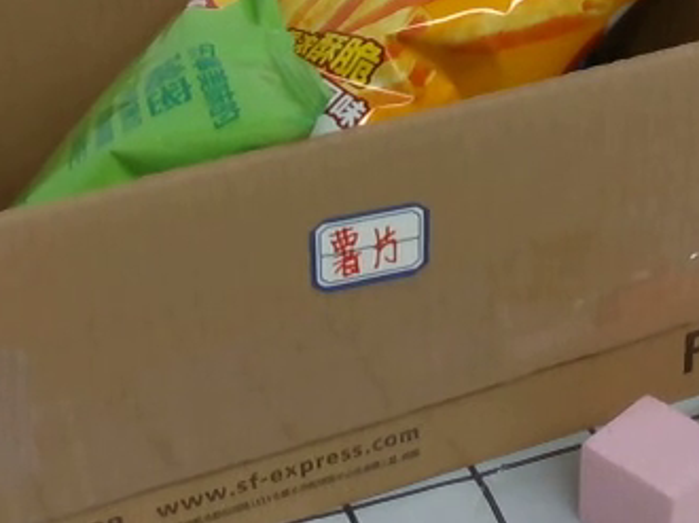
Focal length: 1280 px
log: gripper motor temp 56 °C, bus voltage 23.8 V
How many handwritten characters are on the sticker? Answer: There are two handwritten characters on it.
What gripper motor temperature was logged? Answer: 56 °C
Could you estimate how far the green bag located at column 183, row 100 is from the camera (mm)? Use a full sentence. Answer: The depth of the green bag located at column 183, row 100 is 391 mm.
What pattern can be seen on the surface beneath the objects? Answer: The white surface is marked with dark lines that form a grid.
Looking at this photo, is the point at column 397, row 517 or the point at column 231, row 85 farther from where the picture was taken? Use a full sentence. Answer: As for the point at column 397, row 517 and the point at column 231, row 85, the farther away is the point at column 397, row 517.
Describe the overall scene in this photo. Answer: An open brown cardboard box holds shiny snack packets, and a label with red handwritten Chinese characters is stuck to its side. The box sits on a white surface with dark grid lines. A pink block rests beside it at the lower right.
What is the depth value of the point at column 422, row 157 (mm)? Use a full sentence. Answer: The point at column 422, row 157 sits 383 mm from the camera.
